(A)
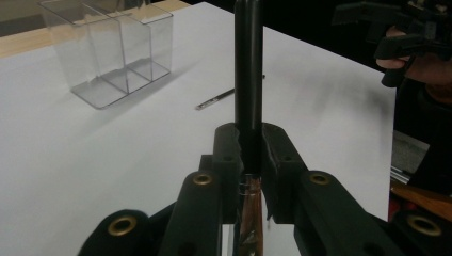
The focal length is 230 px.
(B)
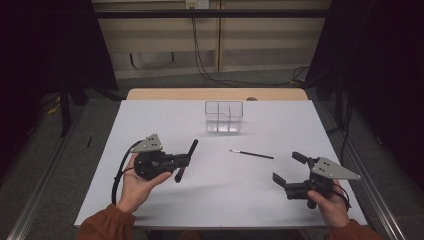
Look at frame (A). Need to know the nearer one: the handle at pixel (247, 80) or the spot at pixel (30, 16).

the handle at pixel (247, 80)

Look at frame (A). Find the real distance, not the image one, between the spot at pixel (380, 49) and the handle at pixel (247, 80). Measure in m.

0.229m

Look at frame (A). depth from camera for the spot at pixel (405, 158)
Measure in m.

1.411m

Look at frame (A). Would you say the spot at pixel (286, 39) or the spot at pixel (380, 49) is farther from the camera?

the spot at pixel (286, 39)

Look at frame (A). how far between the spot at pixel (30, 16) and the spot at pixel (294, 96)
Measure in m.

1.480m

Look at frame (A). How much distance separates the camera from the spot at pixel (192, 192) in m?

0.064m

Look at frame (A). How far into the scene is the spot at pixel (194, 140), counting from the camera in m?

0.266m

